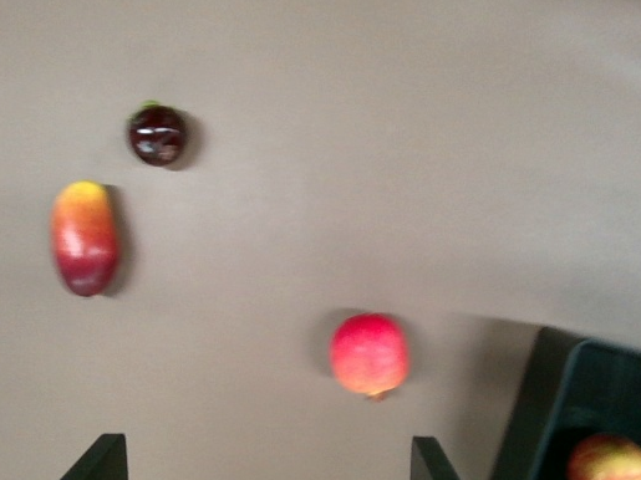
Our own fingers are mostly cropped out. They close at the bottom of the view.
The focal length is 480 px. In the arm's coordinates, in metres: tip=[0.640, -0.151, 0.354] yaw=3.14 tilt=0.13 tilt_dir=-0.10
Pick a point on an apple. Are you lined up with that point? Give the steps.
Apple: pixel (614, 478)
Where the gripper would land: (332, 311)
Offset right in the picture ≈ 0.255 m
Offset up in the picture ≈ -0.144 m
Picture right, in the arm's axes = (cos(yaw), sin(yaw)) = (cos(3.14), sin(3.14)) = (-1.000, 0.002)
Picture up, in the arm's axes = (-sin(yaw), cos(yaw)) = (-0.002, -1.000)
Move = offset right × picture right + offset up × picture up = 0.255 × (-1.000, 0.002) + (-0.144) × (-0.002, -1.000) = (-0.255, 0.145) m
New position = tip + move = (0.640, -0.151) + (-0.255, 0.145) = (0.385, -0.006) m
Length of the move = √((-0.255)² + 0.145²) = 0.293 m
Lined up (within 0.02 m)? 0.293 ≥ 0.02, so no
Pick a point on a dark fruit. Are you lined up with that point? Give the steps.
Dark fruit: pixel (158, 129)
Where the gripper would land: (332, 311)
Offset right in the picture ≈ -0.162 m
Offset up in the picture ≈ 0.187 m
Picture right, in the arm's axes = (cos(yaw), sin(yaw)) = (cos(3.14), sin(3.14)) = (-1.000, 0.002)
Picture up, in the arm's axes = (-sin(yaw), cos(yaw)) = (-0.002, -1.000)
Move = offset right × picture right + offset up × picture up = -0.162 × (-1.000, 0.002) + 0.187 × (-0.002, -1.000) = (0.162, -0.187) m
New position = tip + move = (0.640, -0.151) + (0.162, -0.187) = (0.802, -0.338) m
Length of the move = √(0.162² + (-0.187)²) = 0.247 m
Lined up (within 0.02 m)? 0.247 ≥ 0.02, so no
